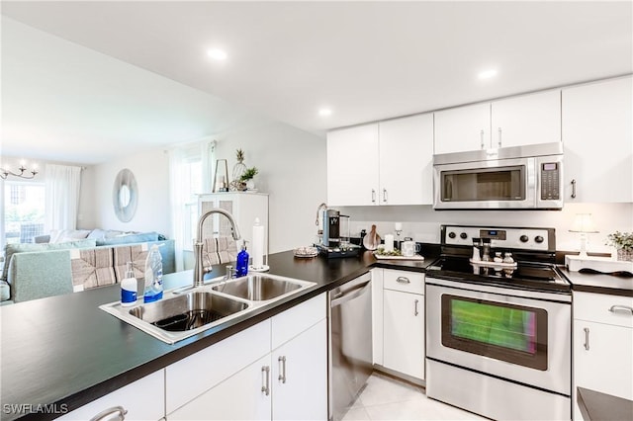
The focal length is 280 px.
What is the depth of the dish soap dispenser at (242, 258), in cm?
169.3
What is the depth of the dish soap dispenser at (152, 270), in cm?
123.8
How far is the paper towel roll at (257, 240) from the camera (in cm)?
186.9
